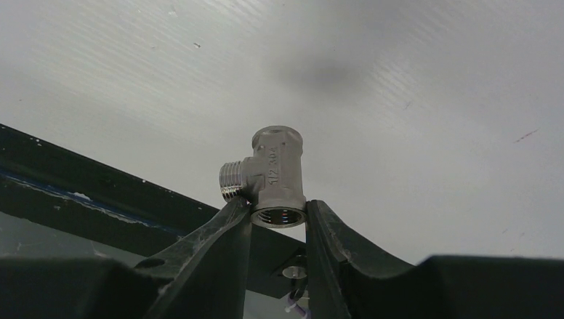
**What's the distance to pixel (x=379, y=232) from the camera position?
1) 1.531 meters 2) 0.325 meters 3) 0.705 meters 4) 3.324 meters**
2

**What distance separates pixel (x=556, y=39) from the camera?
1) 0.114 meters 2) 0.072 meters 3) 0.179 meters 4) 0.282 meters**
3

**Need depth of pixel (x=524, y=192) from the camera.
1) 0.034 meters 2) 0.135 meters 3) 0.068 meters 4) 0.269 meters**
4

